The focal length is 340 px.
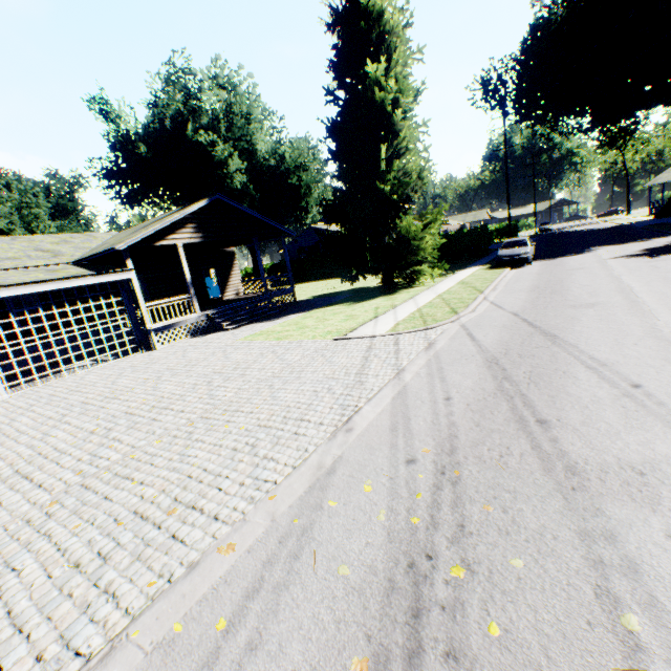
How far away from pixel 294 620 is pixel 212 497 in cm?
199

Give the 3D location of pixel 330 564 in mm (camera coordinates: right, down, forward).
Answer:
(-42, 2052, 3006)

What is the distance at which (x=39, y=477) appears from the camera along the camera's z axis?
5555 millimetres

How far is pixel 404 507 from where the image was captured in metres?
3.50

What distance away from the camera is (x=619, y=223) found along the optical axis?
142 ft

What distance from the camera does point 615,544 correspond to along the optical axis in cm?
274

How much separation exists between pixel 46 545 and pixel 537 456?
18.8 ft

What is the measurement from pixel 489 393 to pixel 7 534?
700 cm

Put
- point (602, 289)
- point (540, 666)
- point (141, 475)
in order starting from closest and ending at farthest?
point (540, 666) → point (141, 475) → point (602, 289)

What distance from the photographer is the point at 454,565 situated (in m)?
2.80

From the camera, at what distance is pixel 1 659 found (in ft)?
8.79

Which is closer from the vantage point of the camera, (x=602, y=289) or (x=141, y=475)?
(x=141, y=475)

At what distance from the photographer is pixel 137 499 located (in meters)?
4.36

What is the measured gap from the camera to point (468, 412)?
5.11 meters

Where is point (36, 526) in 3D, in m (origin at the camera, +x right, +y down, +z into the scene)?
(-3.81, 2.43, 4.27)

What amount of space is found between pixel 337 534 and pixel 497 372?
443cm

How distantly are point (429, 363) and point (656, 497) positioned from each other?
445 cm

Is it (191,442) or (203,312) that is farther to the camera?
(203,312)

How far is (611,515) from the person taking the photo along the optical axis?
3004 millimetres

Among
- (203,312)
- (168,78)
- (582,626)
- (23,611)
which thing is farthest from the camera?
(168,78)

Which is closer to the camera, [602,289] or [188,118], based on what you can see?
[602,289]

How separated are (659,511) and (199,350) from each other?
1312 cm

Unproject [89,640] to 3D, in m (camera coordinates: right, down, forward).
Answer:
(-2.00, 2.47, 2.72)
